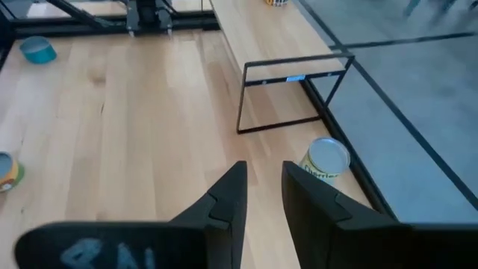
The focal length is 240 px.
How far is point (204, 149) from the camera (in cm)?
48.8
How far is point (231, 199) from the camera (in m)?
0.069
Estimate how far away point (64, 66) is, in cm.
59.4
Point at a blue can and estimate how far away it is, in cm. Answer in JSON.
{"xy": [37, 49], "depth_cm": 57.3}
